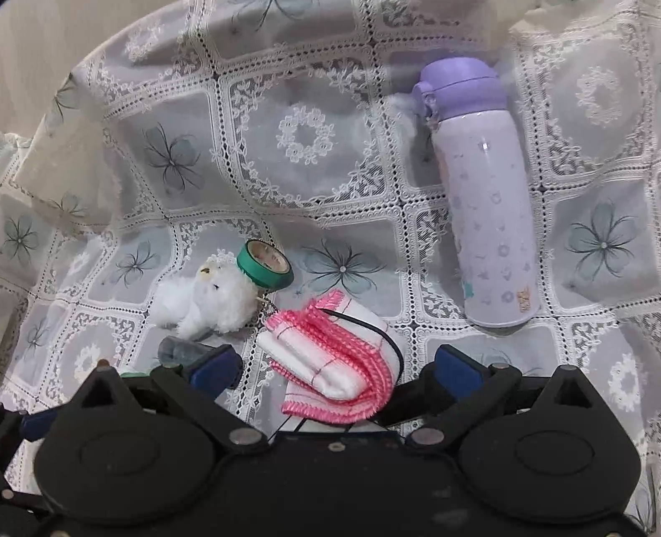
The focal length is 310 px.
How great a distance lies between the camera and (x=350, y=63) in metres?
0.190

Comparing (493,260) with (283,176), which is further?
(283,176)

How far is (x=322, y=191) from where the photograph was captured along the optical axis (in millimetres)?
233

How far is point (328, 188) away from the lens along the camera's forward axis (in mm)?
232

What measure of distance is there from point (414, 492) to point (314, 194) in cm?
21.6

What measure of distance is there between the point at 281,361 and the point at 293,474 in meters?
0.127

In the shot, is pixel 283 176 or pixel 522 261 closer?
pixel 522 261

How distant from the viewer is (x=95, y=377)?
69mm

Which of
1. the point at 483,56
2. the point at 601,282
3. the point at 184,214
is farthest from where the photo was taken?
the point at 184,214

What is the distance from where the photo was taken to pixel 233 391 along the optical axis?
8.44 inches

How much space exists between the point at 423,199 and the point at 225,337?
0.196m

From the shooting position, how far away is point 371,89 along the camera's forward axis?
202mm

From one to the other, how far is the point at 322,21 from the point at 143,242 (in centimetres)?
31.3

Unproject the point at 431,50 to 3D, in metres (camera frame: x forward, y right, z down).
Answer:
(0.172, 0.070, -0.153)

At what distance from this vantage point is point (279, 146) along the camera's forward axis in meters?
0.223

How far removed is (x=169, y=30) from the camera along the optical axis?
0.568ft

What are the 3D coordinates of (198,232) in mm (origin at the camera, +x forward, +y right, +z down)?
(307, -139, -38)

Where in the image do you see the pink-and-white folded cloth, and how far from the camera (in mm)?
(331,355), 155 mm

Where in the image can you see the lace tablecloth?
(306, 134)

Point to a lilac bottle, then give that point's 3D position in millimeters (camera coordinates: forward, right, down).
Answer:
(481, 205), at (182, 96, -41)
